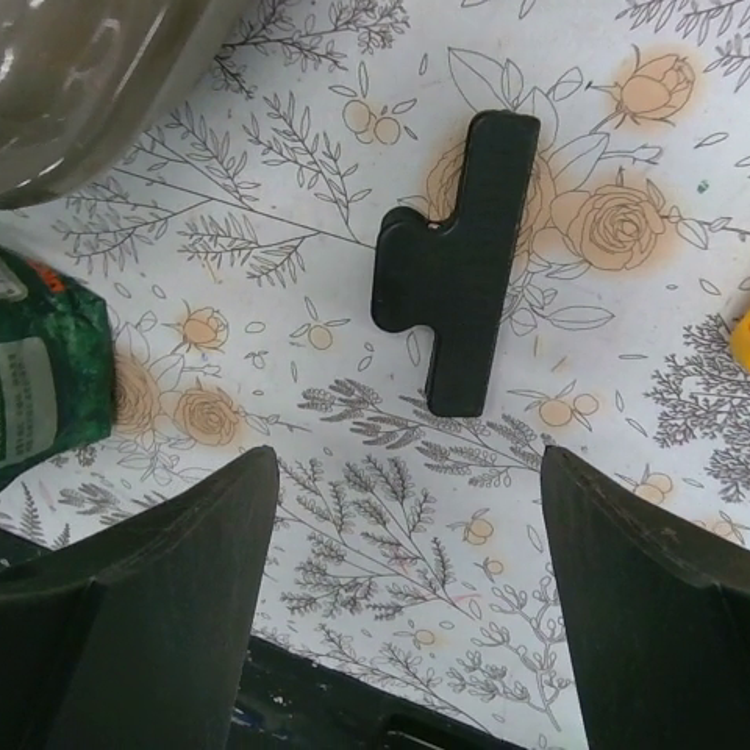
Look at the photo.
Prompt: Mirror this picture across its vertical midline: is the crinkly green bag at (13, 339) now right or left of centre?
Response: right

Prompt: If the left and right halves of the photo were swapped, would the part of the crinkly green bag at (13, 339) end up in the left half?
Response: no

